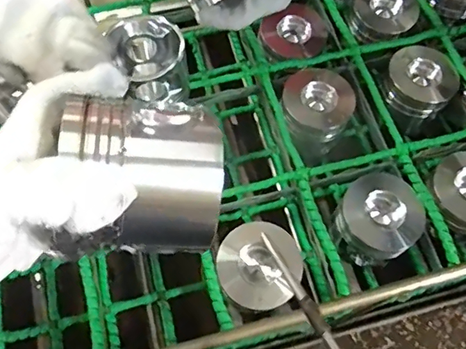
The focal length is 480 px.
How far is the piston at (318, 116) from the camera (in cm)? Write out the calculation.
Opposite edges: (313, 67), (313, 164)
Actual size ≈ 13.2 cm
Size in pixels = 164 - 67 = 97 px
Depth = focal length × actual size / size in pixels = 480 × 13.2 / 97 = 65.3 cm
